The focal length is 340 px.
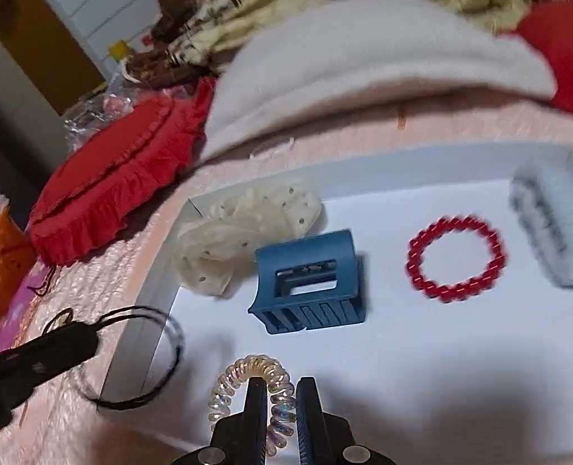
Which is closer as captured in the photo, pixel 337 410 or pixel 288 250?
pixel 337 410

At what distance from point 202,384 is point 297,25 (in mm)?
403

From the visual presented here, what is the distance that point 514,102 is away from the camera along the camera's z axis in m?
0.279

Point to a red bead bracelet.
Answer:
(455,260)

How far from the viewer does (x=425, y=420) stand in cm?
14.0

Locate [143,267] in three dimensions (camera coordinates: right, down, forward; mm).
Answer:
(-135, 30, 307)

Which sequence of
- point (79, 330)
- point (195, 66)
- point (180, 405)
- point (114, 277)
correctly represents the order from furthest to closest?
point (195, 66) → point (114, 277) → point (180, 405) → point (79, 330)

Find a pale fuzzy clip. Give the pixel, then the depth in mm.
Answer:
[566,235], 145 mm

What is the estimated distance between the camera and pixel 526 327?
0.490 ft

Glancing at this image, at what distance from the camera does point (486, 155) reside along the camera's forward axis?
0.223 metres

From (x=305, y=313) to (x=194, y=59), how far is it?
774mm

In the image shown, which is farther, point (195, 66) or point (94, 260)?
point (195, 66)

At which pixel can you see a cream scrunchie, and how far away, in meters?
(248,235), 0.221 meters

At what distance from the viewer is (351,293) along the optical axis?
0.180 meters

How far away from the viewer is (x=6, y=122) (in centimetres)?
123.8

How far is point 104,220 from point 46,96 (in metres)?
1.273

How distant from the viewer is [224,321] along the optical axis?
0.234 m

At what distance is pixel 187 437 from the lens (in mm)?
179

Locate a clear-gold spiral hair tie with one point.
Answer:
(248, 374)

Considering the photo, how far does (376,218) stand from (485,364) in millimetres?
131

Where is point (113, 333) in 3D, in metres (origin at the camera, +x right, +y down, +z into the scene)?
(-0.156, 0.085, 0.271)
